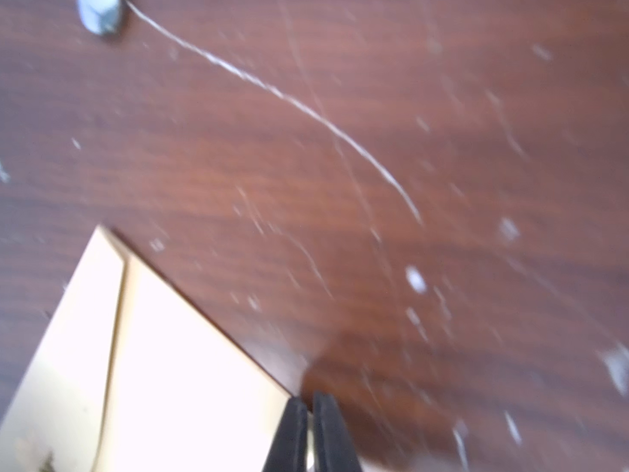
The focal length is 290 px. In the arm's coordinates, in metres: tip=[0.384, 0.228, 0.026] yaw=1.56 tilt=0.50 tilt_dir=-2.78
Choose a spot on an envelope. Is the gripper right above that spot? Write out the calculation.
Envelope: pixel (144, 411)
Going straight down, the gripper lands at: (298, 398)
Error right in the image ≈ -0.061 m
Error up in the image ≈ -0.010 m
Image right, in the arm's axes = (cos(yaw), sin(yaw)) = (cos(1.56), sin(1.56)) = (0.011, 1.000)
Image up, in the arm's axes = (-sin(yaw), cos(yaw)) = (-1.000, 0.011)
Move = error right × image right + error up × image up = -0.061 × (0.011, 1.000) + (-0.010) × (-1.000, 0.011) = (0.009, -0.061) m
Target = tip + move = (0.384, 0.228) + (0.009, -0.061) = (0.393, 0.167) m
Length of the move = √(0.009² + (-0.061)²) = 0.062 m
Lined up (within 0.02 m)? 0.062 ≥ 0.02, so no
